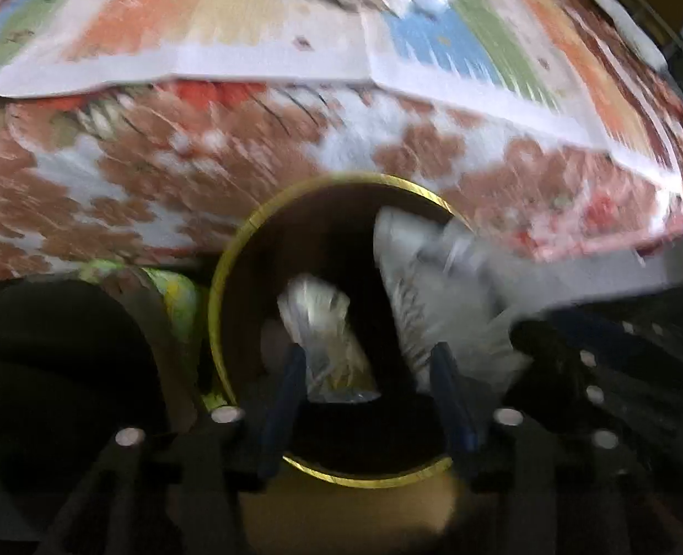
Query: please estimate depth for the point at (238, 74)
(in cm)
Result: Around 21.1 centimetres.
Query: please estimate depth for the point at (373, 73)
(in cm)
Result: Around 23.4 centimetres.
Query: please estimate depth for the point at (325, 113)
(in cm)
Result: Around 24.7 centimetres.
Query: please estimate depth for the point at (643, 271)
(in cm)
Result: Around 113.8 centimetres.
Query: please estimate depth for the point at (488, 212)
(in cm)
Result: Around 41.8 centimetres.
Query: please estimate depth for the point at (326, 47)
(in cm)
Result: Around 23.1 centimetres.
